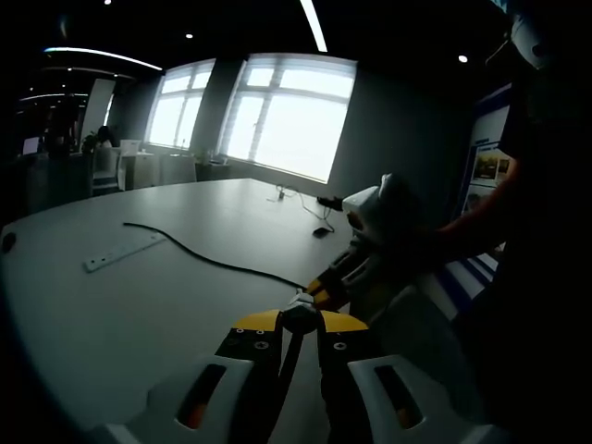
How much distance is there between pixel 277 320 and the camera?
96 millimetres

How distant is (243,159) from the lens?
280.5cm

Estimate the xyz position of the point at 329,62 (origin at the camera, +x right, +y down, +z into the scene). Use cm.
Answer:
(43.5, -231.4, 208.1)

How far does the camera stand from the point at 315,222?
3.720 feet

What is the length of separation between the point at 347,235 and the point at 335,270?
82.5cm

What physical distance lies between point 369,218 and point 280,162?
2634 millimetres

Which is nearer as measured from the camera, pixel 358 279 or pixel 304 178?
pixel 358 279

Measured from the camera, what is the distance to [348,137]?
2201 millimetres

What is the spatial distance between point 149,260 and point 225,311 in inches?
10.13

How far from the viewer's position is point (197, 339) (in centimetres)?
26.0

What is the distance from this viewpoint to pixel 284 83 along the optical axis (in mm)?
2375

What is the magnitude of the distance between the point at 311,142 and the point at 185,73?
3.533 m

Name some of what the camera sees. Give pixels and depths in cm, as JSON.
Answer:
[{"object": "gland", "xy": [301, 314], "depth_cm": 11.0}]

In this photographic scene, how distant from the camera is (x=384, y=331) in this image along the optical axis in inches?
12.73

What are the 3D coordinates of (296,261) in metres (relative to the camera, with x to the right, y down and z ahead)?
(-0.010, 0.123, 0.635)

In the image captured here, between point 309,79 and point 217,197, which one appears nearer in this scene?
point 217,197

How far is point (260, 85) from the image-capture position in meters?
2.486

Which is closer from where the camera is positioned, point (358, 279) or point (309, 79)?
point (358, 279)
